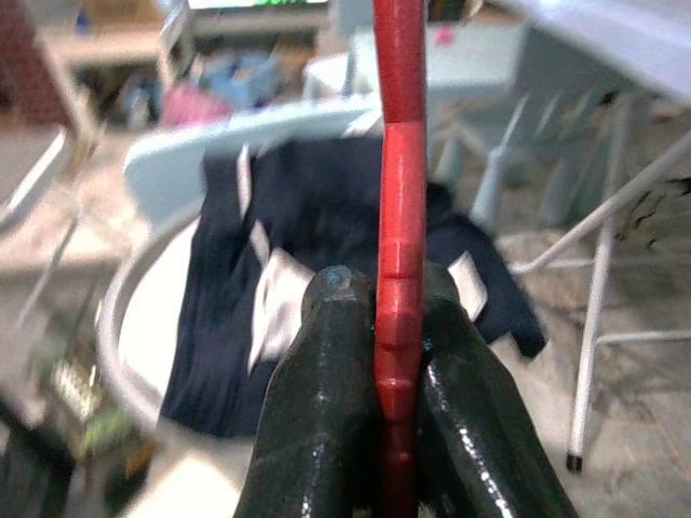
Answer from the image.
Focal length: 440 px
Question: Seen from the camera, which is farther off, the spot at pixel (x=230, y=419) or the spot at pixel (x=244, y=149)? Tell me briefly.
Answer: Probably the spot at pixel (x=244, y=149).

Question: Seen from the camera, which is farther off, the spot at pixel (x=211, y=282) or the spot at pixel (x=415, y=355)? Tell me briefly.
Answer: Probably the spot at pixel (x=211, y=282).

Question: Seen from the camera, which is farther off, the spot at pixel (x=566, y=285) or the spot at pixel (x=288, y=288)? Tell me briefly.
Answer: Probably the spot at pixel (x=566, y=285).

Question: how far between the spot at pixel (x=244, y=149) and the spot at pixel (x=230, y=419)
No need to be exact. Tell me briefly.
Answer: Approximately 24 centimetres.

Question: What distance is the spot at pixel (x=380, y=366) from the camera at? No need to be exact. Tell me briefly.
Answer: 6 centimetres from the camera.

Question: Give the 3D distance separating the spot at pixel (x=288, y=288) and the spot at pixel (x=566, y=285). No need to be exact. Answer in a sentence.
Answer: My estimate is 105 centimetres.

